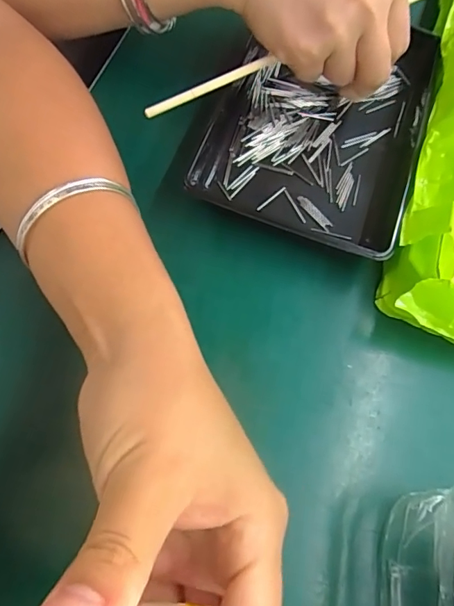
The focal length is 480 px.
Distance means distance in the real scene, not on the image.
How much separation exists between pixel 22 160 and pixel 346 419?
0.665ft

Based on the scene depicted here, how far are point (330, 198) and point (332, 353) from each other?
0.097 metres

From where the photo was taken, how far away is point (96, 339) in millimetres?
188

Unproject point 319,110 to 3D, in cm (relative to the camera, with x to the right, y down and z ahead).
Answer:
(6.3, -13.1, 31.5)

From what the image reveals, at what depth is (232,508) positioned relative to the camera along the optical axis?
15.1 centimetres

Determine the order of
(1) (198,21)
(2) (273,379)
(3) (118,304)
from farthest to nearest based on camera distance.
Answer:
(1) (198,21) > (2) (273,379) > (3) (118,304)

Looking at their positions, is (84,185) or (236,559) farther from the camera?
(84,185)

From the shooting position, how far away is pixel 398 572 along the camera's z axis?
8.68 inches

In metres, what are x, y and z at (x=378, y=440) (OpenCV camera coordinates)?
(0.077, 0.069, 0.249)

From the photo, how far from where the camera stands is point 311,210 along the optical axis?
292 mm

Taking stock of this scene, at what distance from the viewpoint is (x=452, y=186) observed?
24.7cm

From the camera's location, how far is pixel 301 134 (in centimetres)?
30.7

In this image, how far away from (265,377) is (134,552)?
0.457 feet

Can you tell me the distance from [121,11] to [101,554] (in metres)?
0.274

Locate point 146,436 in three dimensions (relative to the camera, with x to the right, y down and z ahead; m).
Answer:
(-0.024, 0.039, 0.146)

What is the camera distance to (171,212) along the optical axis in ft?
0.940

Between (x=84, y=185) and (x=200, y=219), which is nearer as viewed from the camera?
(x=84, y=185)

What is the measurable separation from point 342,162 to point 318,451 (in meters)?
0.178

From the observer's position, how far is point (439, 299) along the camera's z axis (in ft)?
0.766

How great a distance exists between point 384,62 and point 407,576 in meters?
0.258

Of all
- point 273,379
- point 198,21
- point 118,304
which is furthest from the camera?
point 198,21

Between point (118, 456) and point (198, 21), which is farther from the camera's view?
point (198, 21)

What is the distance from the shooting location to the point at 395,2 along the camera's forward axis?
0.245 meters
